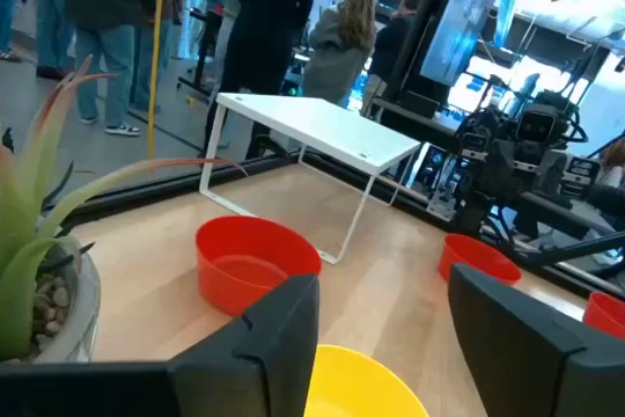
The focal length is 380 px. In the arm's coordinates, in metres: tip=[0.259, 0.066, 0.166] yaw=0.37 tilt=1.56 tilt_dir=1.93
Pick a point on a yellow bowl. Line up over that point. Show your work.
Yellow bowl: pixel (366, 382)
Spot straight below the gripper: below the image
Gap right in the image ≈ 0.057 m
Gap up in the image ≈ 0.110 m
Image right, in the arm's axes = (cos(yaw), sin(yaw)) = (cos(0.37), sin(0.37)) = (0.932, 0.362)
Image up, in the arm's axes = (-sin(yaw), cos(yaw)) = (-0.362, 0.932)
Move = gap right * image right + gap up * image up = 0.057 * (0.932, 0.362) + 0.110 * (-0.362, 0.932) = (0.013, 0.123) m
Target = tip + move = (0.259, 0.066) + (0.013, 0.123) = (0.272, 0.189) m
Length of the move = sqrt(0.013^2 + 0.123^2) = 0.124 m
Lined up to begin with (within 0.02 m)? 0.124 >= 0.02, so no
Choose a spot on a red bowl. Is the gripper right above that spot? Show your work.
Red bowl: pixel (256, 261)
Spot straight below the gripper: below the image
Gap right in the image ≈ -0.052 m
Gap up in the image ≈ 0.261 m
Image right, in the arm's axes = (cos(yaw), sin(yaw)) = (cos(0.37), sin(0.37)) = (0.932, 0.362)
Image up, in the arm's axes = (-sin(yaw), cos(yaw)) = (-0.362, 0.932)
Move = gap right * image right + gap up * image up = -0.052 * (0.932, 0.362) + 0.261 * (-0.362, 0.932) = (-0.143, 0.224) m
Target = tip + move = (0.259, 0.066) + (-0.143, 0.224) = (0.116, 0.290) m
Length of the move = sqrt((-0.143)^2 + 0.224^2) = 0.266 m
Lined up (within 0.02 m)? 0.266 >= 0.02, so no
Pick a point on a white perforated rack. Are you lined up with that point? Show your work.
White perforated rack: pixel (318, 131)
Spot straight below the gripper: below the image
Gap right in the image ≈ -0.036 m
Gap up in the image ≈ 0.374 m
Image right, in the arm's axes = (cos(yaw), sin(yaw)) = (cos(0.37), sin(0.37)) = (0.932, 0.362)
Image up, in the arm's axes = (-sin(yaw), cos(yaw)) = (-0.362, 0.932)
Move = gap right * image right + gap up * image up = -0.036 * (0.932, 0.362) + 0.374 * (-0.362, 0.932) = (-0.169, 0.336) m
Target = tip + move = (0.259, 0.066) + (-0.169, 0.336) = (0.090, 0.402) m
Length of the move = sqrt((-0.169)^2 + 0.336^2) = 0.376 m
Lined up (within 0.02 m)? 0.376 >= 0.02, so no
